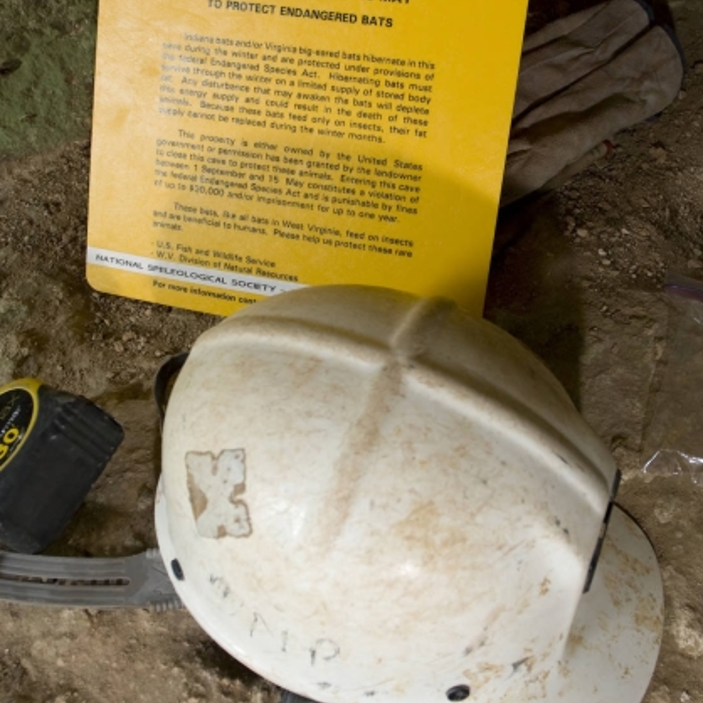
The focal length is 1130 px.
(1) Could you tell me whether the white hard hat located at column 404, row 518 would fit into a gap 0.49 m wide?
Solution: Yes
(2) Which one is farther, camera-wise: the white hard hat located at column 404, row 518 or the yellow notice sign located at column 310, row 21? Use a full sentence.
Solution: Of the white hard hat located at column 404, row 518 and the yellow notice sign located at column 310, row 21, the more distant from the viewpoint is the yellow notice sign.
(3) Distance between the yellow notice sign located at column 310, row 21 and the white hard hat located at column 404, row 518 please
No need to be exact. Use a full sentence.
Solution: Going straight from the yellow notice sign located at column 310, row 21 to the white hard hat located at column 404, row 518 covers 33 cm.
